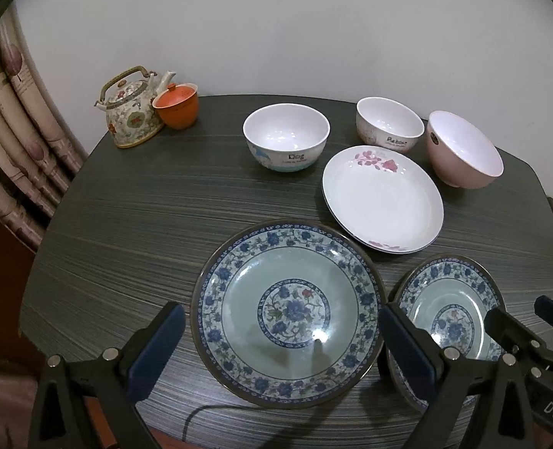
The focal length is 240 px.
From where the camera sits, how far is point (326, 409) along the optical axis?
0.173 m

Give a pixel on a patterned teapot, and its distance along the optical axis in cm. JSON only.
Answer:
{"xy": [130, 112], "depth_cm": 33.1}

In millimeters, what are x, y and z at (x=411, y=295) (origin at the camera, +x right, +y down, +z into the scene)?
(145, 75, 217)

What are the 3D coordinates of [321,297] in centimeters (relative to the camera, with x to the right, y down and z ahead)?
(4.5, 7.4, 23.1)

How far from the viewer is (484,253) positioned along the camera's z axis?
24.7 cm

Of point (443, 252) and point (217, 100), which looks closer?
point (443, 252)

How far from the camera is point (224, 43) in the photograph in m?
0.355

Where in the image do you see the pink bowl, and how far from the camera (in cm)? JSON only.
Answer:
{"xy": [464, 149], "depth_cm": 30.8}

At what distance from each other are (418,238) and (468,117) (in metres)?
0.381

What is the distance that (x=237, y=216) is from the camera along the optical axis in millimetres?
288

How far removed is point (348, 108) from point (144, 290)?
0.455 m

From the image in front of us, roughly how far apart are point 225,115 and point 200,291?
32.7cm

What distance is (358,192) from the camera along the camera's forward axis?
0.297 m

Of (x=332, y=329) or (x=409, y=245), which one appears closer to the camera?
(x=332, y=329)

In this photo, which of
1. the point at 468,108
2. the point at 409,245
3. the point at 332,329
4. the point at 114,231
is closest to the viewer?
the point at 332,329

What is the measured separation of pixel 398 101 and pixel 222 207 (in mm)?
405

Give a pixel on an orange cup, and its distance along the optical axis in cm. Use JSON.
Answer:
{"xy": [176, 105], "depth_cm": 33.4}

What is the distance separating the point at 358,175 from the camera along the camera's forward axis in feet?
1.023

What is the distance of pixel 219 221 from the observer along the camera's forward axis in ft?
0.935

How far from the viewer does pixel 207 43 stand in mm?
354

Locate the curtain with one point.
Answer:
(13, 129)

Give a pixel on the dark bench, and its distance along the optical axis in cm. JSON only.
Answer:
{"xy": [140, 218], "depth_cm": 29.3}
